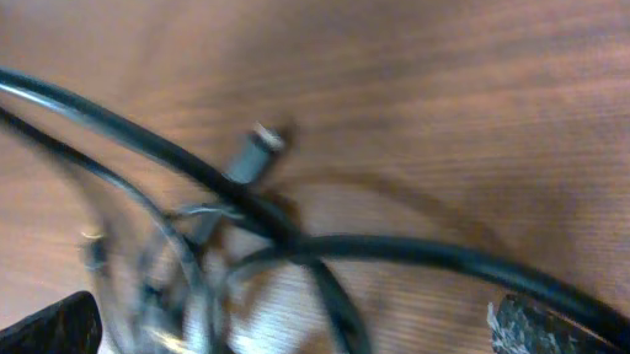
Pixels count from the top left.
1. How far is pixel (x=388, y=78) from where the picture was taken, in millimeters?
156
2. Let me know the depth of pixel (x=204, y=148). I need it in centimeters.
22
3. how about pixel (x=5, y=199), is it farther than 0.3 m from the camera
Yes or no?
Yes
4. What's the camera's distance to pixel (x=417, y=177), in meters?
0.15
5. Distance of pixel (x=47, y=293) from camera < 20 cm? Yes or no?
No
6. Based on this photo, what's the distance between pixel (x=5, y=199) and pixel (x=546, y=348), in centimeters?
53
